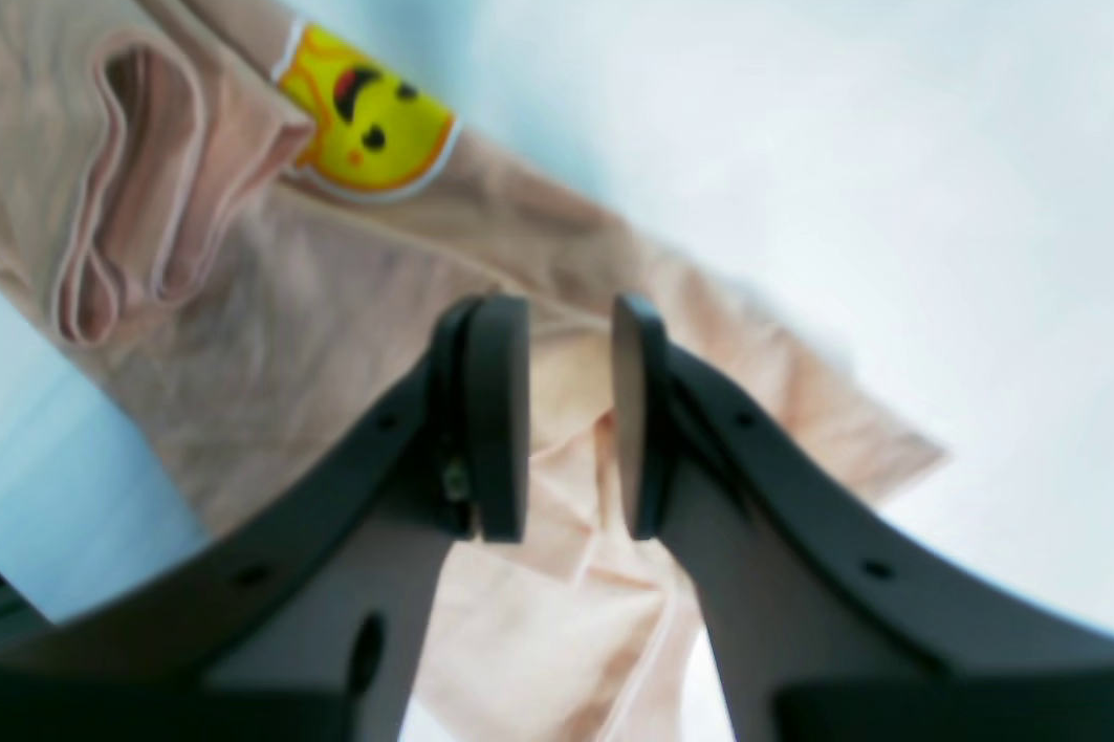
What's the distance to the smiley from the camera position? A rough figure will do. About 22 centimeters
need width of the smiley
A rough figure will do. About 7 centimeters
